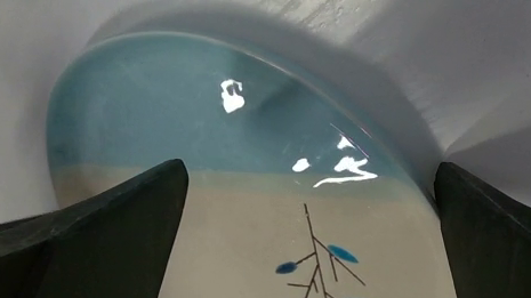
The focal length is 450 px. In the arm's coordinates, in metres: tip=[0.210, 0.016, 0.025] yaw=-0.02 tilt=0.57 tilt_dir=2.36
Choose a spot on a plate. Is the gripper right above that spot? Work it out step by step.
Plate: pixel (307, 283)
Going straight down, the gripper lands at: (322, 157)
Error right in the picture ≈ -0.007 m
Error up in the picture ≈ -0.066 m
Picture right, in the arm's axes = (cos(yaw), sin(yaw)) = (cos(-0.02), sin(-0.02)) = (1.000, -0.020)
Picture up, in the arm's axes = (-sin(yaw), cos(yaw)) = (0.020, 1.000)
Move = error right × picture right + error up × picture up = -0.007 × (1.000, -0.020) + (-0.066) × (0.020, 1.000) = (-0.008, -0.066) m
Target = tip + move = (0.210, 0.016) + (-0.008, -0.066) = (0.202, -0.050) m
Distance to move = √((-0.008)² + (-0.066)²) = 0.066 m
Lined up (within 0.02 m)? 0.066 ≥ 0.02, so no
